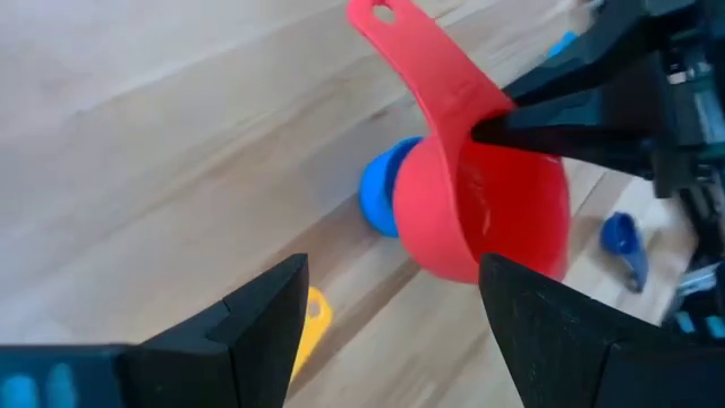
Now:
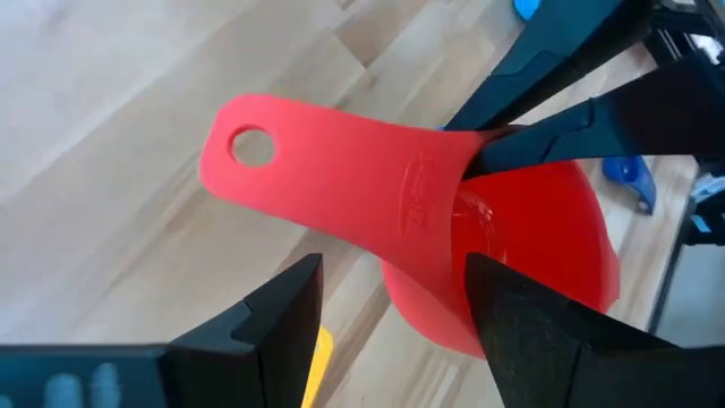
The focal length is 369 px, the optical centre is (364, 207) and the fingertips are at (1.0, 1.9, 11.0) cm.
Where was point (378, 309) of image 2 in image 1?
[379, 301]
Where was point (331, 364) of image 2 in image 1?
[322, 342]
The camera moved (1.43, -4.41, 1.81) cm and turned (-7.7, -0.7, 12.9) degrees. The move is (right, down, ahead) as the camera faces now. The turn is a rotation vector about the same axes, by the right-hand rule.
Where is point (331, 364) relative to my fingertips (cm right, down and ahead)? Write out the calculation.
In image 1: (322, 342)
Lens distortion: small
With the camera's turn undone = (322, 342) rotated by (7.7, 0.7, -12.9) degrees = (353, 294)
Shift in y = 294 - 364 = -70 px
Pixels from centre = 294 - 207 = 87 px
Depth = (focal length * move down - pixels from centre * move ahead) / shift = (369 * (-4.41) - 87 * 1.81) / (-70) = (-1627.29 - 157.47) / (-70) = -1784.76 / (-70) = 25.5 cm
Right of the camera = (x - centre x) * depth / focal length = (331 - 364) * 25.5 / 369 = -2.3 cm
Down from the camera = (y - centre y) * depth / focal length = (364 - 207) * 25.5 / 369 = 10.8 cm
Offset = (right, down, depth) - fingertips = (-2.3, 10.8, 25.5) - (1.0, 1.9, 11.0) = (-3.3, 8.9, 14.5) cm
Between the fingers? no
